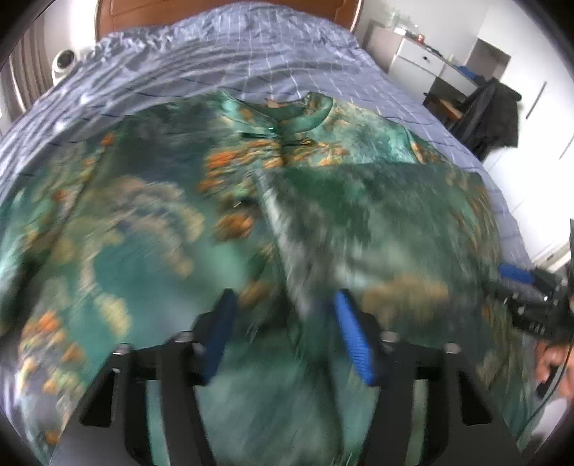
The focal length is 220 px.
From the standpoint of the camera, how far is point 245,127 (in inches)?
8.63

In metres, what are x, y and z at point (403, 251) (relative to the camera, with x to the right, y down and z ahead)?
(0.086, 0.010, 0.146)

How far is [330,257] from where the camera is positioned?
0.455ft

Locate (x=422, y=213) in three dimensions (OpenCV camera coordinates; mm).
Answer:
(121, -22, 169)

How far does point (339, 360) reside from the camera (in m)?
0.118

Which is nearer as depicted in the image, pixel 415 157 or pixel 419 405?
pixel 419 405

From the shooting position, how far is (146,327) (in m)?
0.106

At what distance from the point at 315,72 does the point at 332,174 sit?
17.95 inches

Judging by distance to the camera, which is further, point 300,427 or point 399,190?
point 399,190

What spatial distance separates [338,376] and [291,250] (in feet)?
0.277

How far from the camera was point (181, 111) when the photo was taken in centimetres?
21.0

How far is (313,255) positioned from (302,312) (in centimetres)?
3.6

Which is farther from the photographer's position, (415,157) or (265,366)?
(415,157)

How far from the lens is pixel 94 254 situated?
0.391 feet

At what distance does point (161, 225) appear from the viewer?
14.6 centimetres

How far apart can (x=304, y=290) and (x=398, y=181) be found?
0.139m

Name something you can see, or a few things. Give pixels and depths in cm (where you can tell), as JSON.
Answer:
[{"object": "green garment", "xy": [150, 229], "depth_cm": 14.2}, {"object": "bed", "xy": [250, 60], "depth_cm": 44.7}, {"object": "wooden headboard", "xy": [161, 10]}]

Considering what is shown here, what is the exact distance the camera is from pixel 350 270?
136 millimetres
